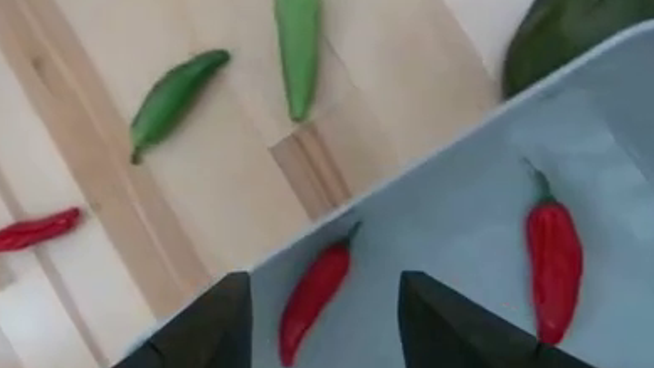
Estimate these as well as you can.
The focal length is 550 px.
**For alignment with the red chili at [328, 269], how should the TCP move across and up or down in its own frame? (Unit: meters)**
0.010 metres right; 0.041 metres down

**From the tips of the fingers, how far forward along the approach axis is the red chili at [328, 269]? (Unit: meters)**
roughly 0.093 metres

